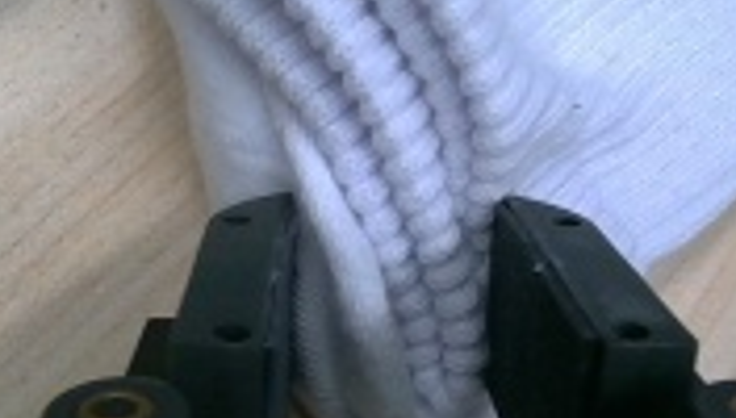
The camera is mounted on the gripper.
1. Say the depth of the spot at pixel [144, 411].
66 millimetres
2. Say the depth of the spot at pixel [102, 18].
116 millimetres
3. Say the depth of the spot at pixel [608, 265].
83 millimetres
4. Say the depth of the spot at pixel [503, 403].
92 millimetres
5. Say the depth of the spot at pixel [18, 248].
105 millimetres
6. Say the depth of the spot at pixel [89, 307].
106 millimetres
